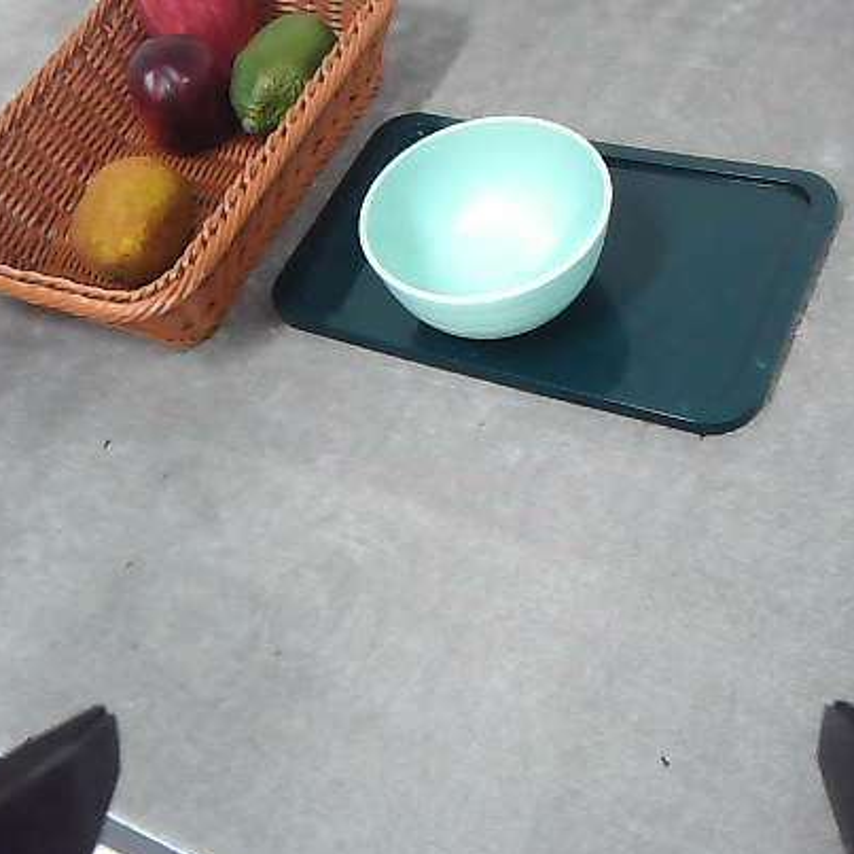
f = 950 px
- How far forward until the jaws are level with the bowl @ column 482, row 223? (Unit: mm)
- around 412 mm
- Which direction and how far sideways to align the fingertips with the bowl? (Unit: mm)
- right by 7 mm
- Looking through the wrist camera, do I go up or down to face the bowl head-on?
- up
